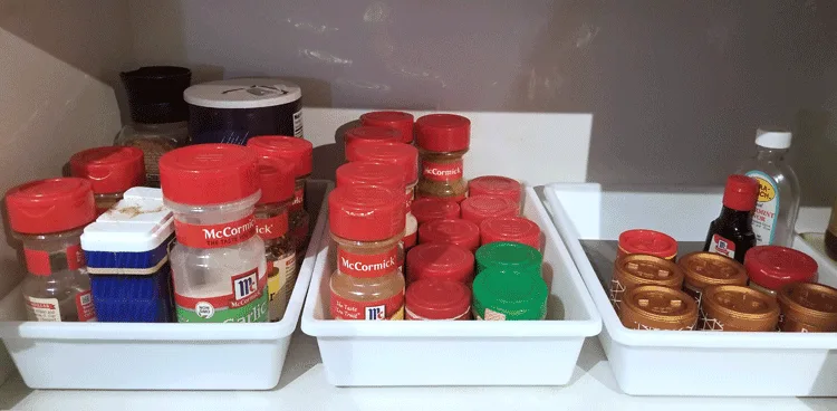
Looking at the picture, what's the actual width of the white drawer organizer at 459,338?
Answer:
174 mm
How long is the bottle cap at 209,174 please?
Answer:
57 mm
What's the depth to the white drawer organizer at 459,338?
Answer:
634 mm
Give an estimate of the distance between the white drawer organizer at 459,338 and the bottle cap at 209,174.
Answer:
180 mm
